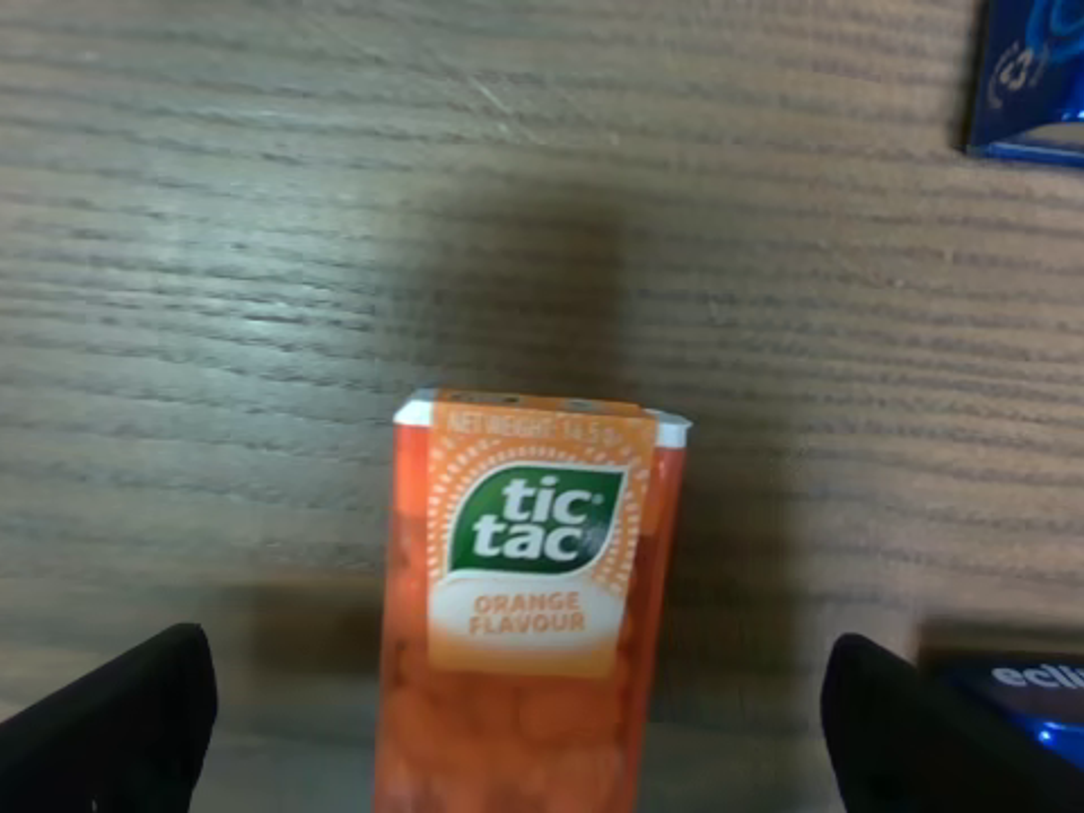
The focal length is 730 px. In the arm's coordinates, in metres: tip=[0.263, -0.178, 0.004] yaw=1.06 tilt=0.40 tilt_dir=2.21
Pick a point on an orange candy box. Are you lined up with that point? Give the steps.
Orange candy box: pixel (531, 610)
Spot straight below the gripper: (505, 679)
Error right in the image ≈ 0.002 m
Error up in the image ≈ 0.013 m
Image right, in the arm's axes = (cos(yaw), sin(yaw)) = (cos(1.06), sin(1.06)) = (0.489, 0.872)
Image up, in the arm's axes = (-sin(yaw), cos(yaw)) = (-0.872, 0.489)
Move = error right × image right + error up × image up = 0.002 × (0.489, 0.872) + 0.013 × (-0.872, 0.489) = (-0.010, 0.008) m
New position = tip + move = (0.263, -0.178) + (-0.010, 0.008) = (0.253, -0.170) m
Distance to move = √((-0.010)² + 0.008²) = 0.013 m
Lined up (within 0.02 m)? 0.013 < 0.02, so yes
